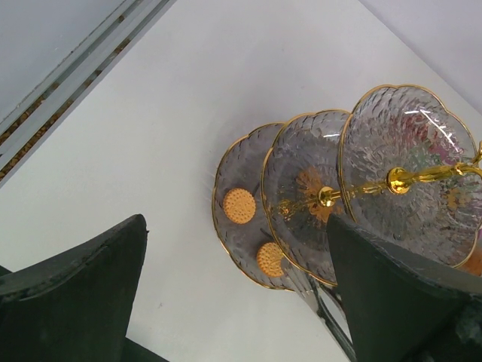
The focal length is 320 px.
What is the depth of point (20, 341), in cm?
6.3
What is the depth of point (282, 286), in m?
0.442
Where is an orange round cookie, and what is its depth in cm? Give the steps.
Pixel: (239, 204)
Endpoints: (239, 188), (239, 223)
Span in pixels = 223 - 188 = 35 px
Real span ≈ 4.8 cm
Depth = focal length * real span / span in pixels = 320 * 4.8 / 35 = 43.9 cm
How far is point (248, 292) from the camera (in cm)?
44.5
